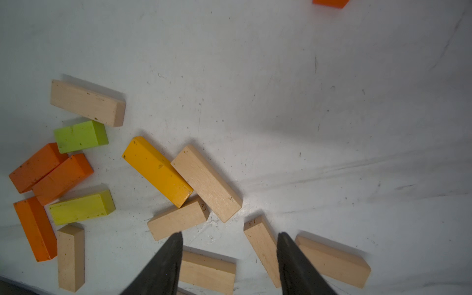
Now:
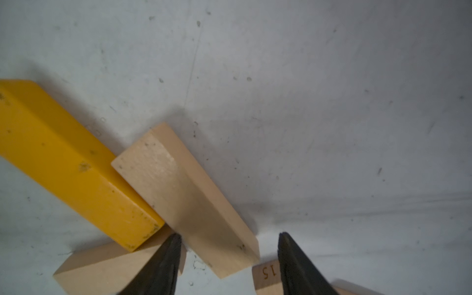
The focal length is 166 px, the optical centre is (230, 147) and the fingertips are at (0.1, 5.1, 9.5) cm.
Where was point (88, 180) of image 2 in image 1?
[162, 171]
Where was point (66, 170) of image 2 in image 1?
[154, 168]
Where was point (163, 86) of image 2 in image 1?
[188, 130]
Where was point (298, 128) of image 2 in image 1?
[250, 138]
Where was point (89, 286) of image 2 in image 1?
[162, 229]
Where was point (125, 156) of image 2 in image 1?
[176, 158]
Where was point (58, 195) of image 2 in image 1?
[150, 180]
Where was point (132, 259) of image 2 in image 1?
[181, 211]
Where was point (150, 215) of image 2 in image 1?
[186, 186]
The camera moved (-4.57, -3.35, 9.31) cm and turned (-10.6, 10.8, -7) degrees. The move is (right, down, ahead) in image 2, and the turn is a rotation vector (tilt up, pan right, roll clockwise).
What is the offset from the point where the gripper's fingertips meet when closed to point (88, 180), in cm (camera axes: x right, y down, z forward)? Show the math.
Same point in image 1: (162, 171)
Lens distortion: small
Corrected for the turn = (162, 171) rotated by (10.6, -10.8, 7) degrees = (122, 130)
Parallax in y = 130 - 180 = -50 px
Pixels from centre = 130 - 147 = -17 px
Depth = (focal length * move down - pixels from centre * move ahead) / parallax = (166 * (-3.35) - (-17) * 9.31) / (-50) = (-556.1 - (-158.27)) / (-50) = -397.83 / (-50) = 8.0 cm
Right of the camera = (x - centre x) * depth / focal length = (88 - 230) * 8.0 / 166 = -6.8 cm
Down from the camera = (y - centre y) * depth / focal length = (180 - 147) * 8.0 / 166 = 1.6 cm
Offset = (right, down, depth) - fingertips = (-6.8, 1.6, 8.0) - (0.1, 5.1, 9.5) = (-6.9, -3.5, -1.5) cm
Would closing now pinch that exact spot? no
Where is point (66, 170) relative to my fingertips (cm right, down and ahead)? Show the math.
Same point in image 1: (154, 168)
Lens distortion: small
Corrected for the turn = (154, 168) rotated by (10.6, -10.8, 7) degrees = (112, 125)
Parallax in x = 112 - 66 = 46 px
Pixels from centre = 112 - 230 = -118 px
Depth = (focal length * move right - pixels from centre * move ahead) / parallax = (166 * (-4.57) - (-118) * 9.31) / 46 = (-758.62 - (-1098.58)) / 46 = 339.96 / 46 = 7.4 cm
Right of the camera = (x - centre x) * depth / focal length = (66 - 230) * 7.4 / 166 = -7.3 cm
Down from the camera = (y - centre y) * depth / focal length = (170 - 147) * 7.4 / 166 = 1.0 cm
Offset = (right, down, depth) - fingertips = (-7.3, 1.0, 7.4) - (0.1, 5.1, 9.5) = (-7.4, -4.1, -2.1) cm
Would closing now pinch that exact spot? no
